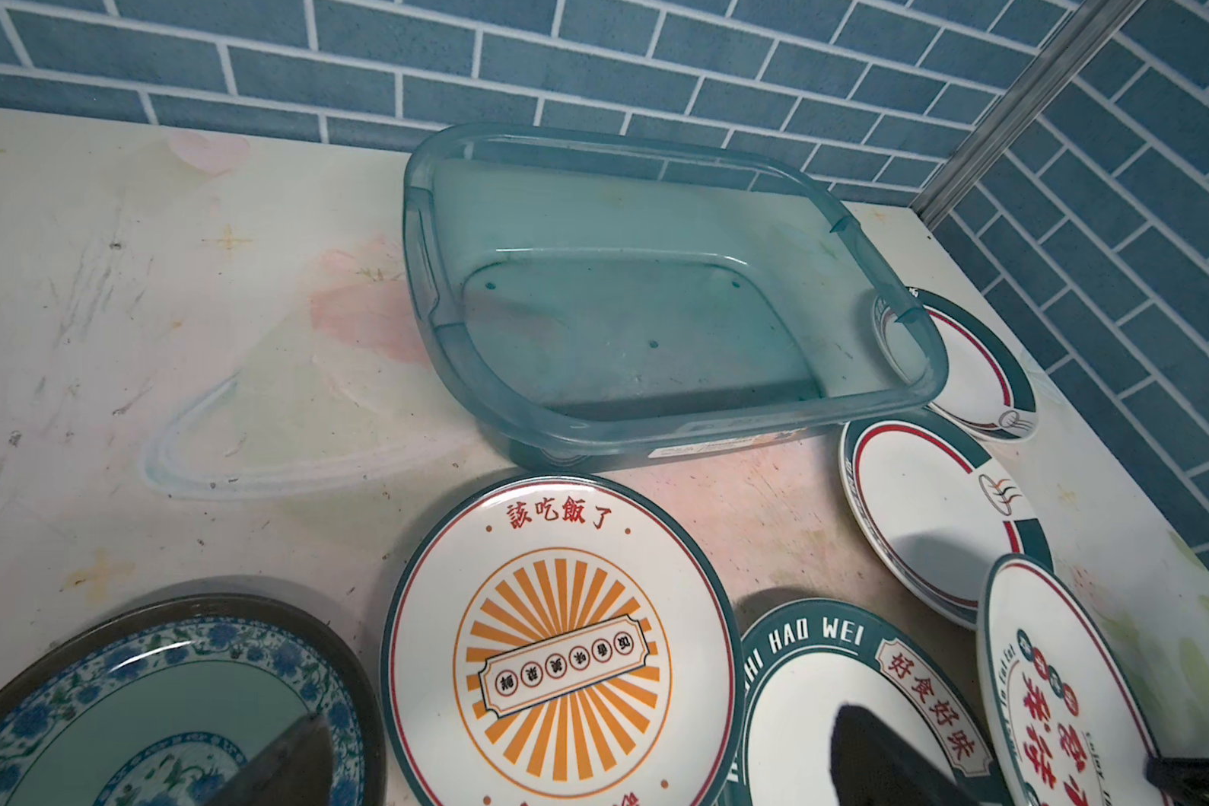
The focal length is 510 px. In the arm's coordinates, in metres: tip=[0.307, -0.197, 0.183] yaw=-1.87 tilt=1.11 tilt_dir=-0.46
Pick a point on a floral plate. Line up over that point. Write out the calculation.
Floral plate: pixel (130, 721)
Where the gripper would land: (469, 772)
Gap right in the picture ≈ -0.139 m
Gap up in the picture ≈ 0.015 m
Picture right, in the arm's axes = (cos(yaw), sin(yaw)) = (cos(-1.87), sin(-1.87)) = (-0.295, -0.956)
Picture up, in the arm's axes = (-sin(yaw), cos(yaw)) = (0.956, -0.295)
Move = gap right * picture right + gap up * picture up = -0.139 * (-0.295, -0.956) + 0.015 * (0.956, -0.295) = (0.055, 0.128) m
New position = tip + move = (0.307, -0.197) + (0.055, 0.128) = (0.362, -0.069) m
Distance to move = sqrt(0.055^2 + 0.128^2) = 0.139 m
Lined up to begin with (within 0.02 m)? 0.139 >= 0.02, so no
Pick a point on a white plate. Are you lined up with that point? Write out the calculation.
White plate: pixel (561, 724)
Where the gripper would land: (469, 772)
Gap right in the picture ≈ 0.042 m
Gap up in the picture ≈ 0.018 m
Picture right, in the arm's axes = (cos(yaw), sin(yaw)) = (cos(-1.87), sin(-1.87)) = (-0.295, -0.956)
Picture up, in the arm's axes = (-sin(yaw), cos(yaw)) = (0.956, -0.295)
Move = gap right * picture right + gap up * picture up = 0.042 * (-0.295, -0.956) + 0.018 * (0.956, -0.295) = (0.005, -0.045) m
New position = tip + move = (0.307, -0.197) + (0.005, -0.045) = (0.312, -0.242) m
Distance to move = sqrt(0.005^2 + (-0.045)^2) = 0.045 m
Lined up (within 0.02 m)? 0.045 >= 0.02, so no
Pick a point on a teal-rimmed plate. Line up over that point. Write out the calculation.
Teal-rimmed plate: pixel (825, 654)
Where the gripper would land: (469, 772)
Gap right in the picture ≈ 0.203 m
Gap up in the picture ≈ 0.056 m
Picture right, in the arm's axes = (cos(yaw), sin(yaw)) = (cos(-1.87), sin(-1.87)) = (-0.295, -0.956)
Picture up, in the arm's axes = (-sin(yaw), cos(yaw)) = (0.956, -0.295)
Move = gap right * picture right + gap up * picture up = 0.203 * (-0.295, -0.956) + 0.056 * (0.956, -0.295) = (-0.006, -0.211) m
New position = tip + move = (0.307, -0.197) + (-0.006, -0.211) = (0.301, -0.408) m
Distance to move = sqrt((-0.006)^2 + (-0.211)^2) = 0.211 m
Lined up to begin with (within 0.02 m)? 0.211 >= 0.02, so no
